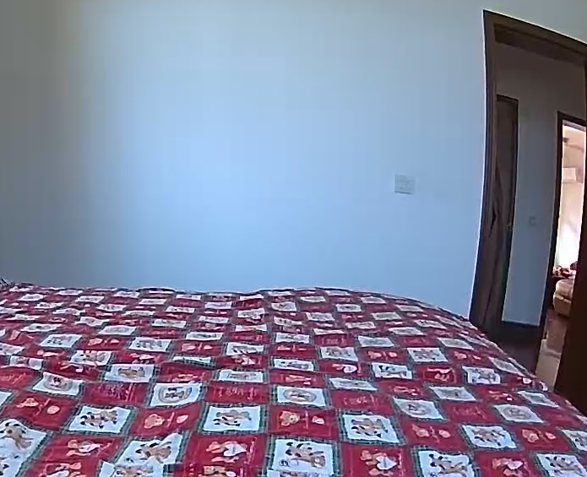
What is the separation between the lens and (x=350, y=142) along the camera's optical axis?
231.7cm

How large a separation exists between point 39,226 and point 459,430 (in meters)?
1.890

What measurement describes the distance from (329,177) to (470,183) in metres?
0.757

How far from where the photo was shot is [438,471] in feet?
1.539

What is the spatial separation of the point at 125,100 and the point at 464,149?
1579 millimetres

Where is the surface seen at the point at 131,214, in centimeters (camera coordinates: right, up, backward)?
(-65.7, 11.7, -207.3)

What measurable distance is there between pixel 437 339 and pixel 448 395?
0.281 meters

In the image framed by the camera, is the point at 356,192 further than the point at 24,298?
Yes

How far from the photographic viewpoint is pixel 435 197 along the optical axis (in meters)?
2.455

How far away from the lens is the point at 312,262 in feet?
7.549

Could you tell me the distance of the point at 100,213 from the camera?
2.036 meters

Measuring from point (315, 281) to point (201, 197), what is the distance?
617 mm

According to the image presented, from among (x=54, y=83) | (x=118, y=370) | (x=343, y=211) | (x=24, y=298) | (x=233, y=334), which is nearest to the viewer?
(x=118, y=370)

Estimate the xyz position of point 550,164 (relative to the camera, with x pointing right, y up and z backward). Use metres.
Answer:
(1.462, 0.510, -2.701)

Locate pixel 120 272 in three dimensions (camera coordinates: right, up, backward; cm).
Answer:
(-71.4, -12.6, -207.0)

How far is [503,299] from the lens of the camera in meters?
2.739

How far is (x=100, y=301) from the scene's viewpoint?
104.3cm

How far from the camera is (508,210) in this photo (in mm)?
2691

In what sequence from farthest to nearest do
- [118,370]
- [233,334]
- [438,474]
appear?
1. [233,334]
2. [118,370]
3. [438,474]

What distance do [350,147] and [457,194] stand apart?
0.601 meters

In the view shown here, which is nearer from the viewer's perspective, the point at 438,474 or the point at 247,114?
the point at 438,474

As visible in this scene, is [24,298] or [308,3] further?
[308,3]

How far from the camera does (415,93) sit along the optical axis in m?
2.390
